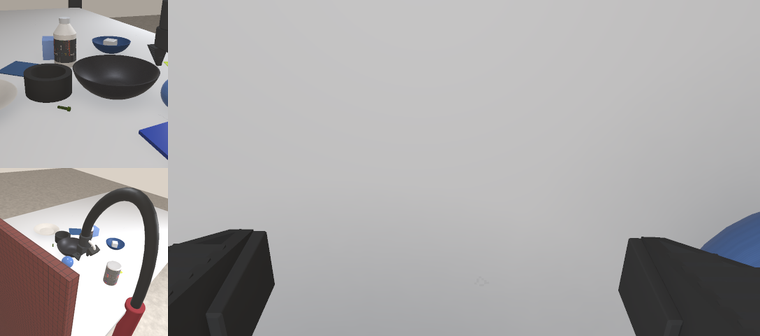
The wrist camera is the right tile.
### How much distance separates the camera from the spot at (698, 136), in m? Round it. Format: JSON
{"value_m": 0.14}

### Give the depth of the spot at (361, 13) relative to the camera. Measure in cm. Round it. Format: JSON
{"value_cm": 12}

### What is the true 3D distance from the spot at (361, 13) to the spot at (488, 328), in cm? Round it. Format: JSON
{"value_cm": 10}

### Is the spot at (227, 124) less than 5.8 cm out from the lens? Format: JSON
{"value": false}

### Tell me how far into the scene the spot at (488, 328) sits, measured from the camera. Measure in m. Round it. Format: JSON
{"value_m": 0.16}

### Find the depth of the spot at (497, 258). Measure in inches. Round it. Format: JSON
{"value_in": 6}

